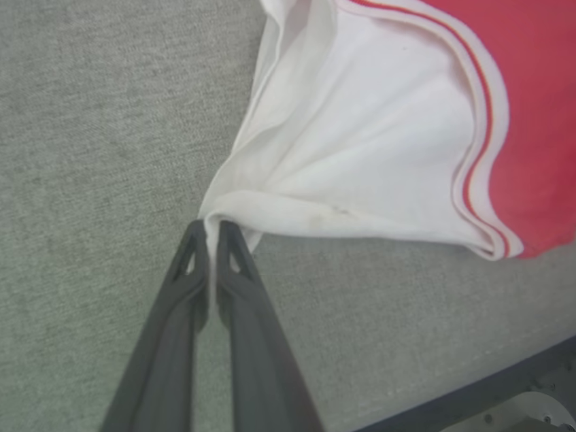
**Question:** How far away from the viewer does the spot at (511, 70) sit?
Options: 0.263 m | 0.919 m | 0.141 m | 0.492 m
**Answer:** 0.141 m

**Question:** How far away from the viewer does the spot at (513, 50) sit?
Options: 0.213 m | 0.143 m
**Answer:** 0.143 m

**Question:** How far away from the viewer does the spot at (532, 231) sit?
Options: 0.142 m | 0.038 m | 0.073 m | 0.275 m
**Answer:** 0.142 m

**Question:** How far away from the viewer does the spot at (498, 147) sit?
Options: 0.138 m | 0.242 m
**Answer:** 0.138 m

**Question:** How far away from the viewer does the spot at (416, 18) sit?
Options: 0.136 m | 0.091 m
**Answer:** 0.136 m

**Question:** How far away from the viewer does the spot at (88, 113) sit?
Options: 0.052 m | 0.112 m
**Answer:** 0.112 m

